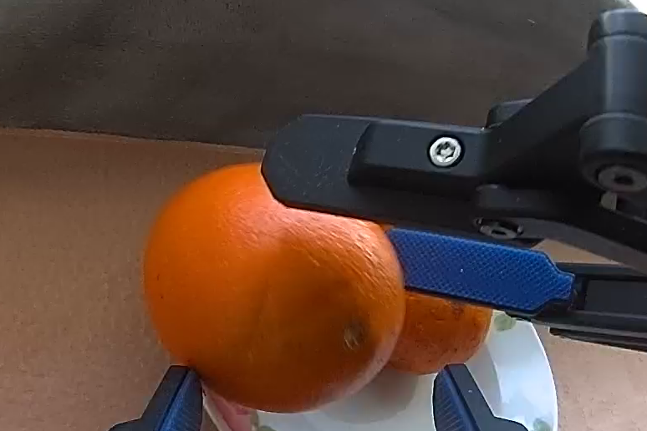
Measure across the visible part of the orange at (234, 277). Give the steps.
True span ≈ 6.2 cm
Opposite edges: (149, 234), (388, 356)
Span in pixels = sqrt((388 - 149)^2 + (356 - 234)^2) = 268 px
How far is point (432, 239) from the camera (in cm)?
14.7
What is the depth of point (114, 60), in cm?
18.9
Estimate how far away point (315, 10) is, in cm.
20.4
